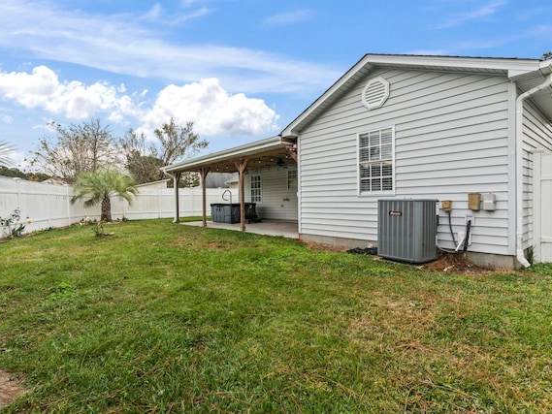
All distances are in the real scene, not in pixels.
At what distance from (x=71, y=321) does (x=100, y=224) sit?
6442 millimetres

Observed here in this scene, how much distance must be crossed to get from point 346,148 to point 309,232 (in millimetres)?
2245

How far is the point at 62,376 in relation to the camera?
74.6 inches

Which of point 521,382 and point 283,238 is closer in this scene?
point 521,382

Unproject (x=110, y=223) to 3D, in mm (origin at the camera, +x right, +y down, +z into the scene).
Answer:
(-7560, 752, 13117)

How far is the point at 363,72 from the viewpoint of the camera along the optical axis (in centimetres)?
589

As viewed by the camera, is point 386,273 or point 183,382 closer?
point 183,382

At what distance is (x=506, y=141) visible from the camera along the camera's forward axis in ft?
14.2

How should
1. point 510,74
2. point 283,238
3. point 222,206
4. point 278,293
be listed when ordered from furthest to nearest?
point 222,206 → point 283,238 → point 510,74 → point 278,293

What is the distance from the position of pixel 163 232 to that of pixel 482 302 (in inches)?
329

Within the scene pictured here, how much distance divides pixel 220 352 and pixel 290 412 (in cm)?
78

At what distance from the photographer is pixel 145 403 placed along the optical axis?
5.43 ft

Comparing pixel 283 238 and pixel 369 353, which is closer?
pixel 369 353

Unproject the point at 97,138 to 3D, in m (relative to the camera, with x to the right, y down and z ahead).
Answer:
(-12.64, -4.87, 20.37)

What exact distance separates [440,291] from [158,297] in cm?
335

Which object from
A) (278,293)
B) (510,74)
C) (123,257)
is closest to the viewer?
(278,293)

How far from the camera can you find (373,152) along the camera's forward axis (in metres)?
5.96

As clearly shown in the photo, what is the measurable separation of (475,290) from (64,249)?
7757mm

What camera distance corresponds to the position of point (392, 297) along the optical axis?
3.34m

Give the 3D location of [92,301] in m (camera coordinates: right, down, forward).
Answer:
(-2.12, 1.09, 3.32)

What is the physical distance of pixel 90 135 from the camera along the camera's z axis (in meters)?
20.1

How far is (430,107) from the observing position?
5.12 metres

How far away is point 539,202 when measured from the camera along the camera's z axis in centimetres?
484
